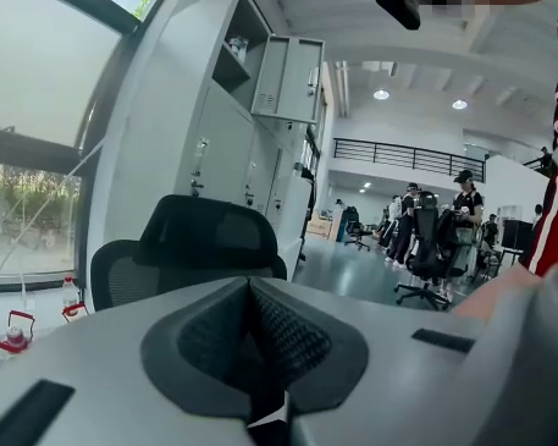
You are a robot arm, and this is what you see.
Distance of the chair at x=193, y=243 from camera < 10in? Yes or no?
no
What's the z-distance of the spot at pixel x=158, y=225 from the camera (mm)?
about 333mm
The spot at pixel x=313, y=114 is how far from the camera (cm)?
about 64.8cm
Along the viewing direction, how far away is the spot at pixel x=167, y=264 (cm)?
about 37.2cm
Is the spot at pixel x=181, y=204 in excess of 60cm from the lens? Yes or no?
no
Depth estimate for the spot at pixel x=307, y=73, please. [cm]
about 62.6cm
